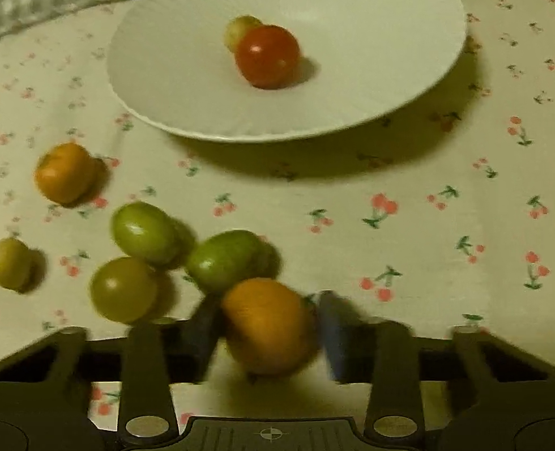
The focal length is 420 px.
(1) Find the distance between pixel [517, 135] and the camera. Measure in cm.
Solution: ~19.7 centimetres
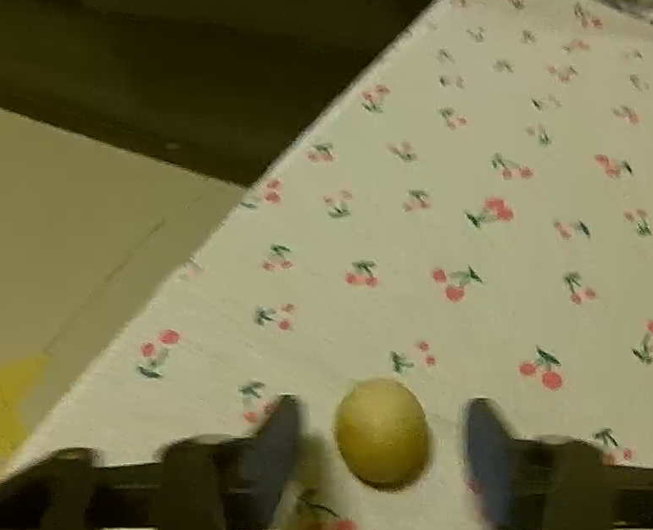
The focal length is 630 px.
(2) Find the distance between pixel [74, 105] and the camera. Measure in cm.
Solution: ~76.3 centimetres
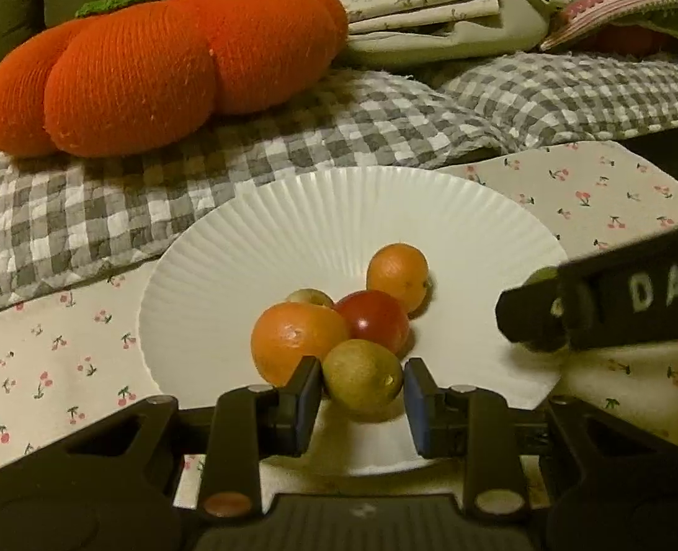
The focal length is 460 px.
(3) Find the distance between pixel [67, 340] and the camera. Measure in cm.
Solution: ~24.8 centimetres
